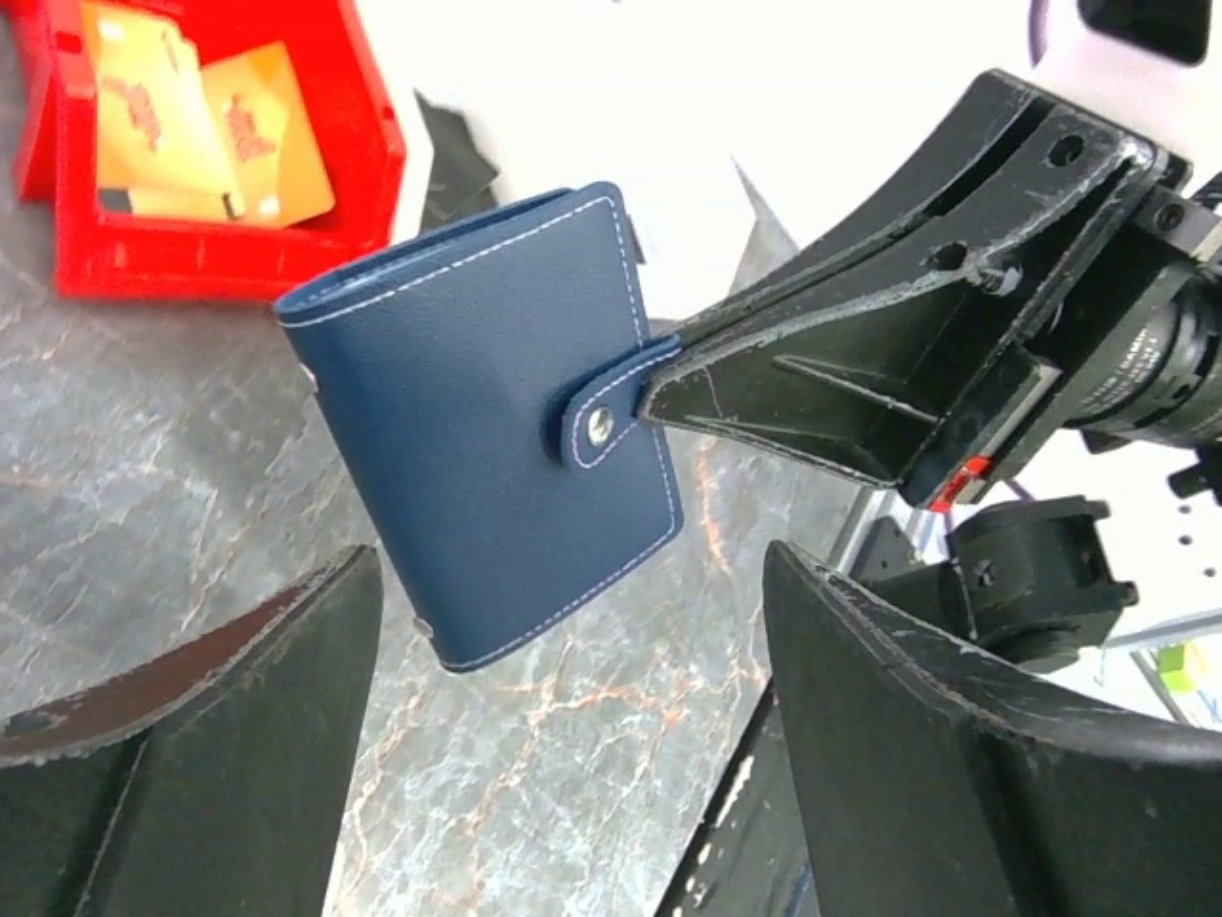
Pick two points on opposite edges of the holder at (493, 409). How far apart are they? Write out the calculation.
Actual span ≈ 8.1 cm
Edges: (359, 491), (675, 344)
Span in the image = √((675 - 359)² + (491 - 344)²) = 349 px
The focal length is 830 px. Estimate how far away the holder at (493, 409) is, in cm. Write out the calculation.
Distance = focal length · actual span / span in the image = 830 · 8.1 / 349 = 19.3 cm
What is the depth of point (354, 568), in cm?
13.2
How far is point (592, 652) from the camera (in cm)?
38.8
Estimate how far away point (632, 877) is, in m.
0.352
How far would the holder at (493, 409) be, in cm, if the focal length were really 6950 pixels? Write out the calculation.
Distance = focal length · actual span / span in the image = 6950 · 8.1 / 349 = 161.3 cm
